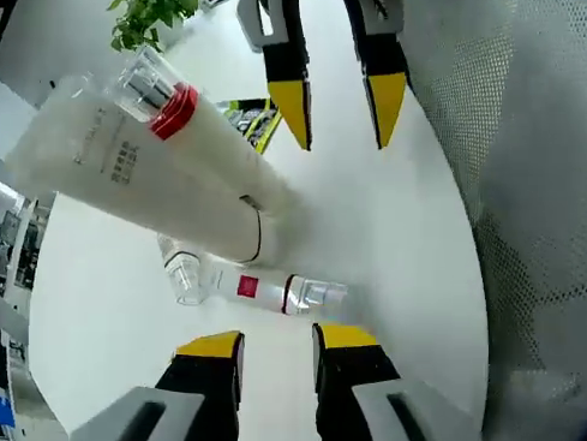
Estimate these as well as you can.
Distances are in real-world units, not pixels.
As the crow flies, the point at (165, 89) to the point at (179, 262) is 15.2 centimeters.
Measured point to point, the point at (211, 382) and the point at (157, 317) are 21.0 centimeters apart.
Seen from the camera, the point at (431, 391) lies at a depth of 5.1 centimeters.
